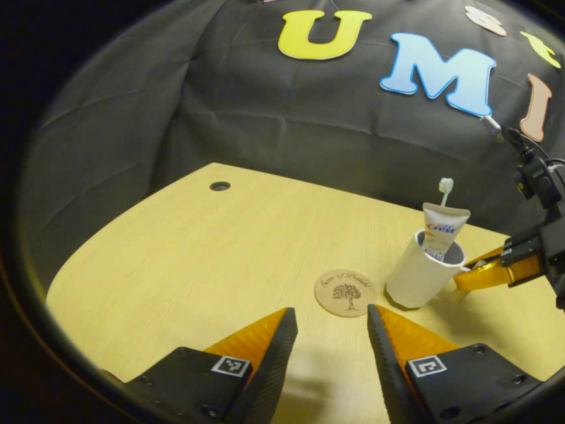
**how far away is point <224, 71> from point <381, 282>
Use mm. Number only.**
1103

**Which one is less deep in the scene, point <310, 356> or point <260, 283>?**
point <310, 356>

**Distance between point <310, 356> and point <333, 203> please
Use mm. Number only.**
457

**Of point <317, 314> and point <224, 71>, which is a longer way from the camera?**
point <224, 71>

**Report the depth value at point <178, 285>. Use mm. Number only.**
295

